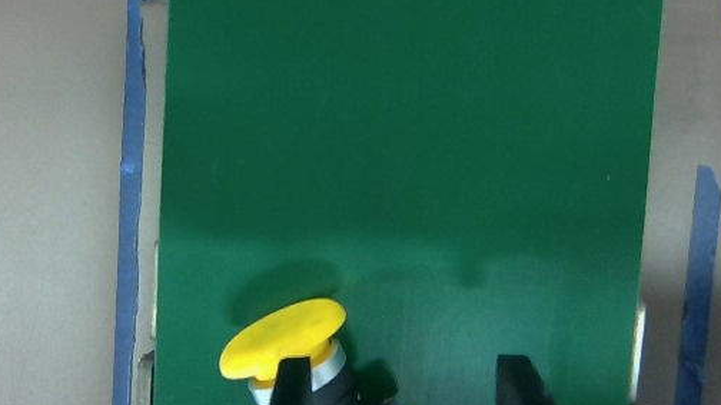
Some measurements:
fingertips to the yellow cap @ (298,329) - left 0.029 m; up 0.002 m; forward 0.039 m
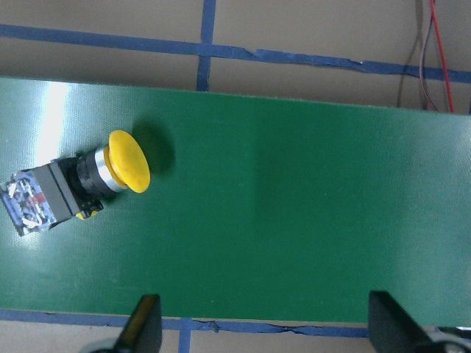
fingertips to the yellow cap @ (128,161) - left 0.075 m; up 0.062 m; forward 0.045 m
